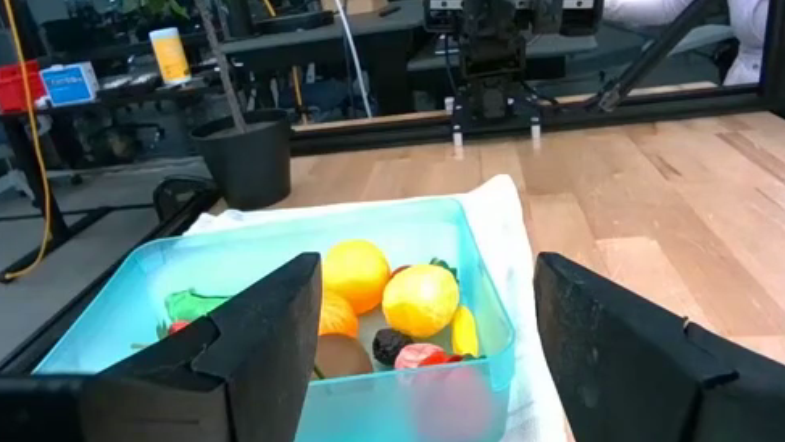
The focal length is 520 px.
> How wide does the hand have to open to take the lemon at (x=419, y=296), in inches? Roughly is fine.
I'd estimate 2 in.
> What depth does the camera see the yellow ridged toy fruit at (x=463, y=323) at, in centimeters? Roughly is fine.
I'd estimate 32 cm.
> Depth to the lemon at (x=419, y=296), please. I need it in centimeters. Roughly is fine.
Roughly 32 cm from the viewpoint.
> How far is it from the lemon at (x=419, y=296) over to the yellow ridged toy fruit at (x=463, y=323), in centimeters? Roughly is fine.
roughly 3 cm
